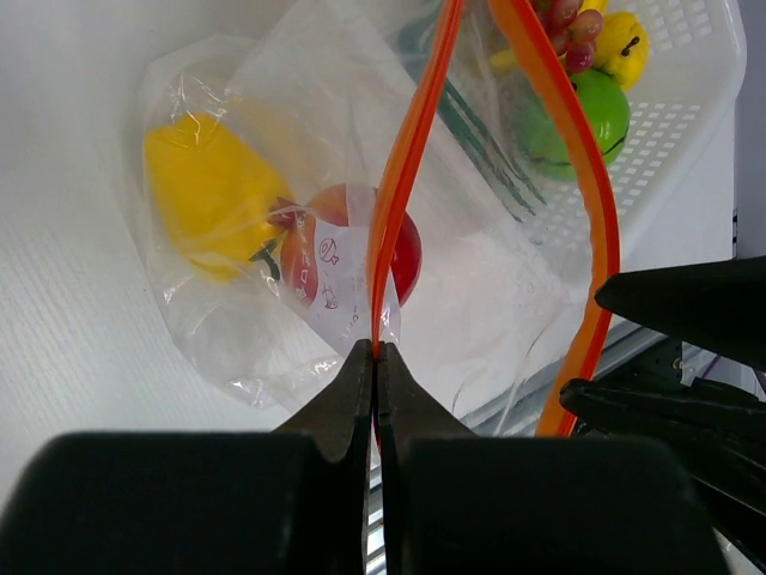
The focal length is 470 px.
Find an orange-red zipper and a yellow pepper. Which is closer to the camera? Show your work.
Orange-red zipper: at (407, 179), depth ≈ 12.7 cm
Yellow pepper: at (210, 191), depth ≈ 27.7 cm
Depths: 12.7 < 27.7
Answer: orange-red zipper
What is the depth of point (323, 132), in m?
0.324
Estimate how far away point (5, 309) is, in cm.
26.1
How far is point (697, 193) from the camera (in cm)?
54.5
